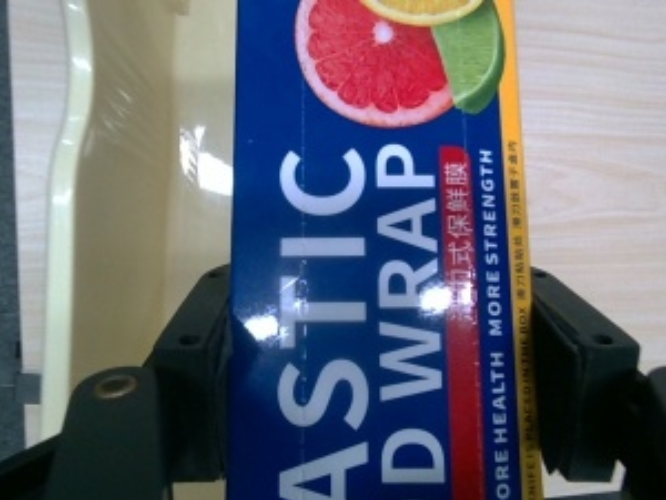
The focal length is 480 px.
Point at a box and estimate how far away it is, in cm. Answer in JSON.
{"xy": [385, 414], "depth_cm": 8.1}
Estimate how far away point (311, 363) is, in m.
0.082
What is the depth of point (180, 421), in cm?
7.4
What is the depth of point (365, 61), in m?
0.090
